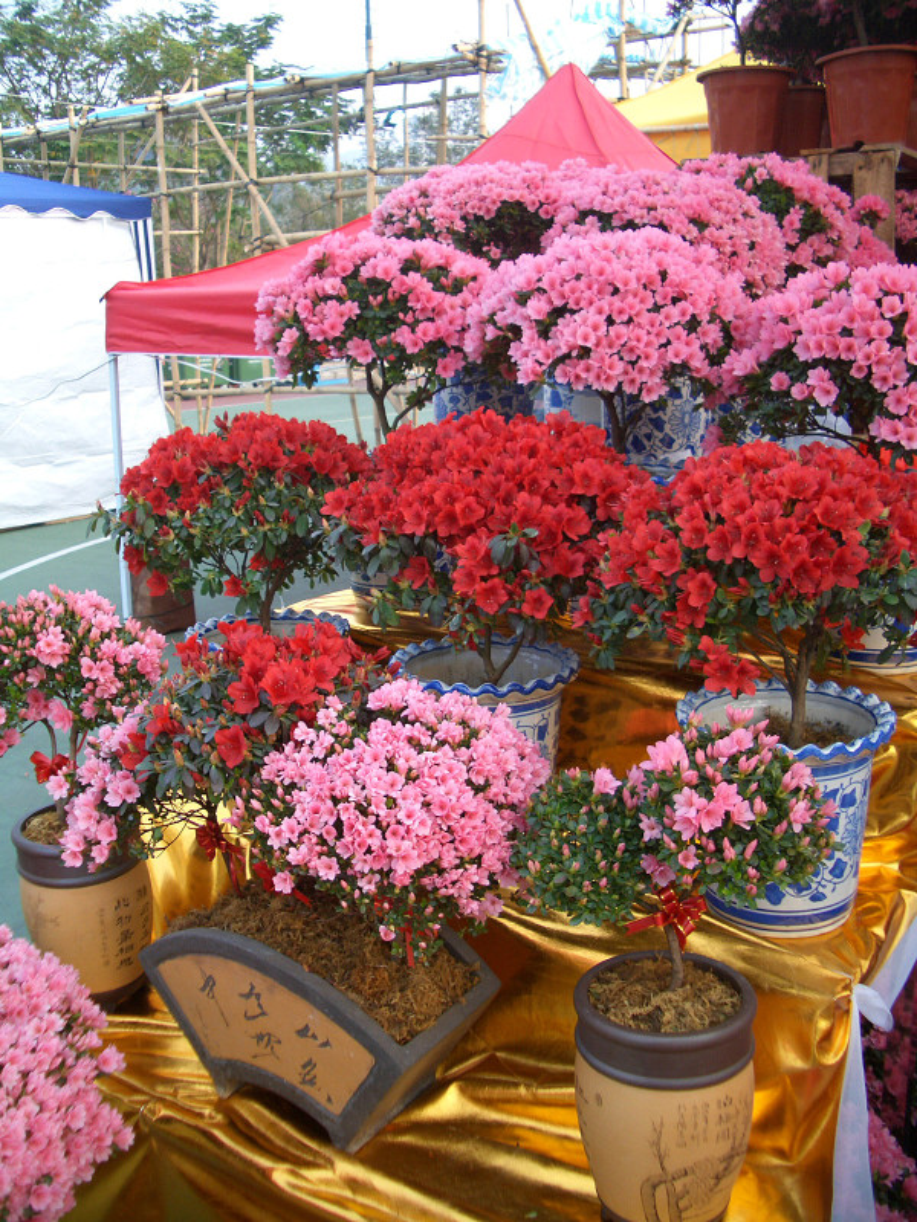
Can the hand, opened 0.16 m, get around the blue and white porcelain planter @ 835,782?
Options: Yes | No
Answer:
No
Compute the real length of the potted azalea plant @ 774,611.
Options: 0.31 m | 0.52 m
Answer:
0.52 m
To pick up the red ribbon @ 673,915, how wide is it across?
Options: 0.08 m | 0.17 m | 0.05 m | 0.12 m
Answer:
0.08 m
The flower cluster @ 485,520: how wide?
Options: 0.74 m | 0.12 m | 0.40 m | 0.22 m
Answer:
0.40 m
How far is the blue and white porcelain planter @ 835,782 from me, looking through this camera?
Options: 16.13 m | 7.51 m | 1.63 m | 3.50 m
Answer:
1.63 m
